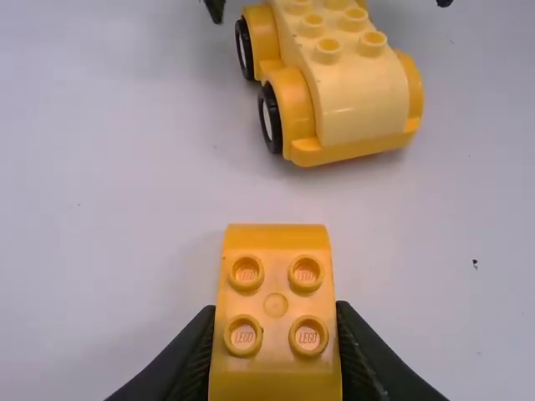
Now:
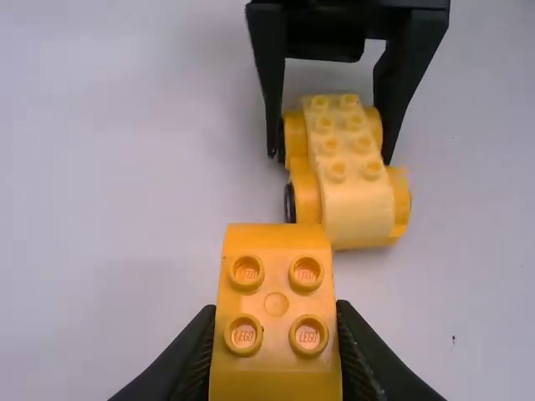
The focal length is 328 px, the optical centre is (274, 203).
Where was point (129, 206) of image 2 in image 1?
[55, 137]
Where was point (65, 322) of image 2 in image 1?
out of view
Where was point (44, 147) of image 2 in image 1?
out of view
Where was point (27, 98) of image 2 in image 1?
out of view
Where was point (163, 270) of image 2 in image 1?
[95, 206]
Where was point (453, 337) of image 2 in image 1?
[474, 261]
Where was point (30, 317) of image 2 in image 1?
out of view
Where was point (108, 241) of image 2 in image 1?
[25, 177]
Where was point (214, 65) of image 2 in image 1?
out of view
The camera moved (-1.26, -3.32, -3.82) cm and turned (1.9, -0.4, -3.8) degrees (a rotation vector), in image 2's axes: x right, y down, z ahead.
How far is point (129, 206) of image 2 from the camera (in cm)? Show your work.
Same point in image 1: (55, 137)
Lens distortion: small
Without the rotation = (55, 137) rotated by (-1.9, 0.4, 3.8) degrees = (64, 134)
Shift in y = 134 − 206 = -72 px
Pixels from centre = 134 − 203 = -69 px
Depth = (focal length × move down − pixels from centre × move ahead) / shift = (328 × (-3.32) − (-69) × (-3.82)) / (-72) = (-1088.96 − 263.58) / (-72) = -1352.54 / (-72) = 18.8 cm
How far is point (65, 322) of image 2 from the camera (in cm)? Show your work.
Same point in image 1: out of view, so can't triangulate
Estimated depth ≈ 14.9 cm
